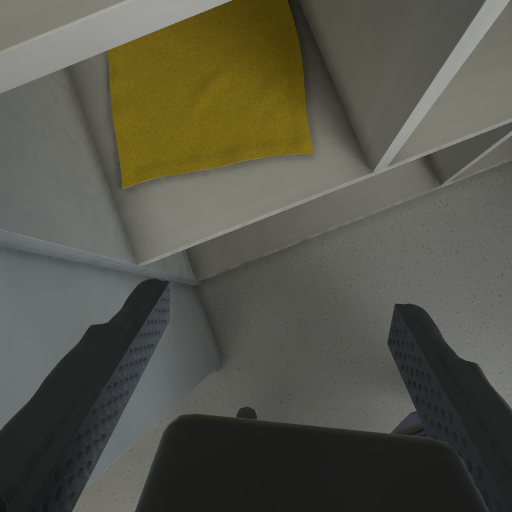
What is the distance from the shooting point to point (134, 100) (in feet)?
1.756

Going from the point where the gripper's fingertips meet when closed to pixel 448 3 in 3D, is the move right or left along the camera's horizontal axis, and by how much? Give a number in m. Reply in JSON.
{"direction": "right", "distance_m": 0.098}

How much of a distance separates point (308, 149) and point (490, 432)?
0.444 meters

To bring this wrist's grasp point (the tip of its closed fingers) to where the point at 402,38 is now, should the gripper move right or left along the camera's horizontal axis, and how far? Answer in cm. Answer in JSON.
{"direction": "right", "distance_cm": 9.5}

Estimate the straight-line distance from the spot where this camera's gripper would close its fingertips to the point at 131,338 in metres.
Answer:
0.060

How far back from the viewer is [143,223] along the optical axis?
52.3cm

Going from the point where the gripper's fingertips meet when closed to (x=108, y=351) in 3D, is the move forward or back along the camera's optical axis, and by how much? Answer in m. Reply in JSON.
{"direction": "back", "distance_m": 0.051}

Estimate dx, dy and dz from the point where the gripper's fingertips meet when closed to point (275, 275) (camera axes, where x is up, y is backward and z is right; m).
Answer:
(-0.019, -0.758, 0.031)

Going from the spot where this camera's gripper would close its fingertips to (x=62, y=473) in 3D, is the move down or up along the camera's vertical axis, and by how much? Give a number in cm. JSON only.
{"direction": "down", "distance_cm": 1.9}

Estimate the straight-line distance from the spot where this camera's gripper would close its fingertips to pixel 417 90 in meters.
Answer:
0.239

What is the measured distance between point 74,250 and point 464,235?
0.782m

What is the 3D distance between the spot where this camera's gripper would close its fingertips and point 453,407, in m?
0.072

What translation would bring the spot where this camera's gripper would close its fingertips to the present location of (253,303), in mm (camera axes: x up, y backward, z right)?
(-76, -755, -14)

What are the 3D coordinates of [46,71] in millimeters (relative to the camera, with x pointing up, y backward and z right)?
(62, -154, -71)

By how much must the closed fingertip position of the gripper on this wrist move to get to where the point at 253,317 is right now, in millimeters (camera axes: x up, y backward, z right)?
(-104, -752, -14)

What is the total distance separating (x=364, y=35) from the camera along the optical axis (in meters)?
0.385

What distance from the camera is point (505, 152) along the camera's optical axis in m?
0.851

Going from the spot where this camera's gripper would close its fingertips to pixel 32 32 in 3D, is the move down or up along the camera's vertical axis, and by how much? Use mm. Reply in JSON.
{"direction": "up", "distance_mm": 89}

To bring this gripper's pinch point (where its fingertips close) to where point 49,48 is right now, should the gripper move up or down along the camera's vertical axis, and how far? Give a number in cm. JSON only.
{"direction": "up", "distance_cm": 8.7}

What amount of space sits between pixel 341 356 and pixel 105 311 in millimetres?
584
